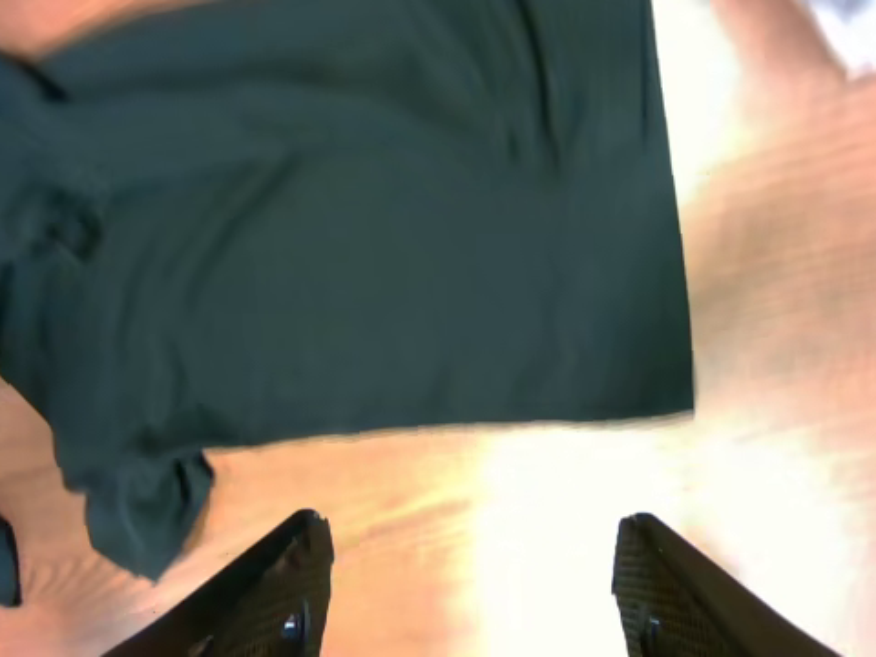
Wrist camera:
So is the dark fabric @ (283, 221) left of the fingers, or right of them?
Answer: left
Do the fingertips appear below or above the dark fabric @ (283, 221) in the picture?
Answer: below
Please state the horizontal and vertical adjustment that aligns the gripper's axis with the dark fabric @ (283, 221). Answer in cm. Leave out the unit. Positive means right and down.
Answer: -12.5, 2.7
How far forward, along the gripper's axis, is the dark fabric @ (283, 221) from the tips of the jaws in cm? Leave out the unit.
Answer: 30.8
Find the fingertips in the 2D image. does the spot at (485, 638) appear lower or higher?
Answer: lower
